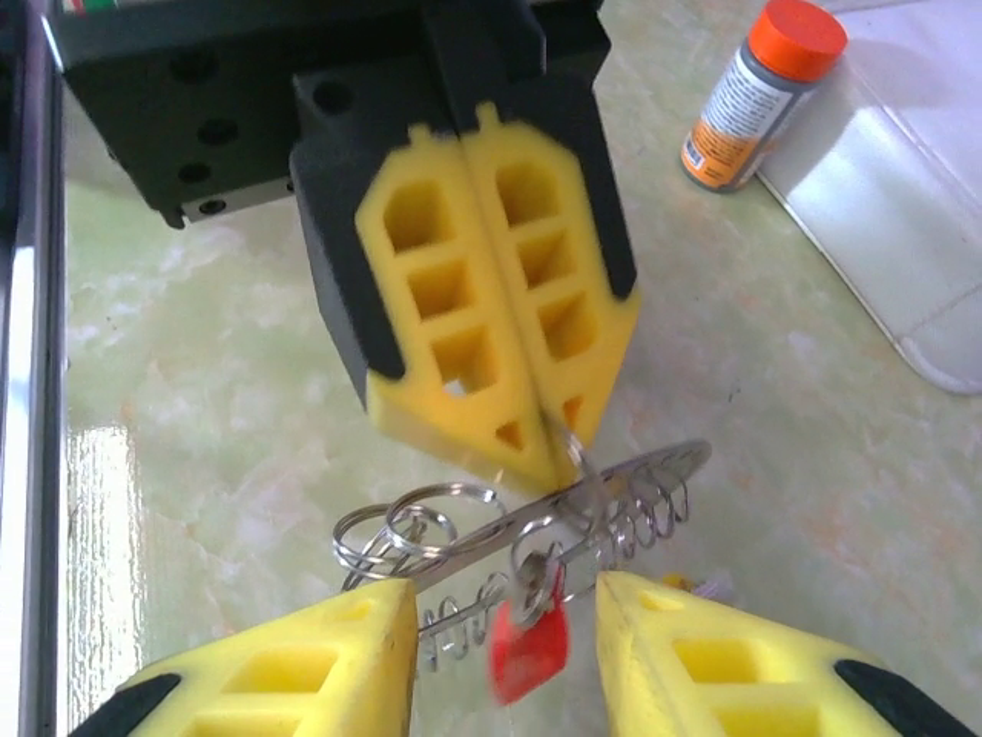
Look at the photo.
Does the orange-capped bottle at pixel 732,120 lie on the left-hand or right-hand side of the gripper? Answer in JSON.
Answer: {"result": "right"}
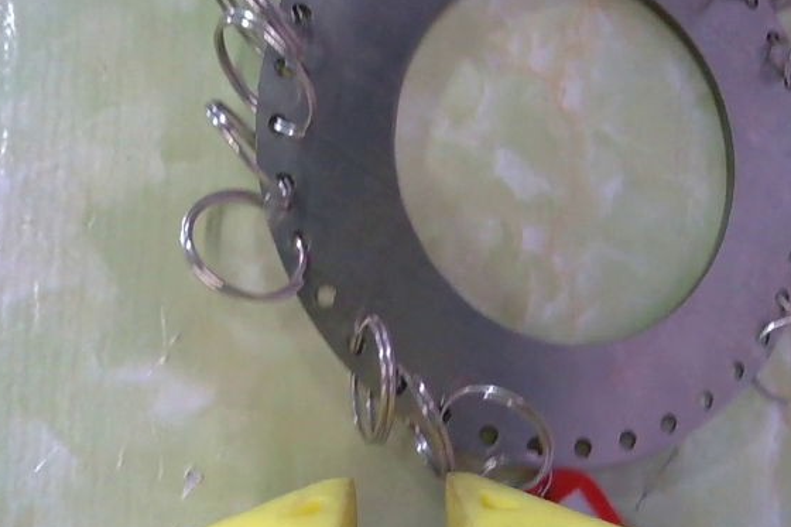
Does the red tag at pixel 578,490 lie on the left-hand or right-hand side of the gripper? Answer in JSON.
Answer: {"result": "right"}
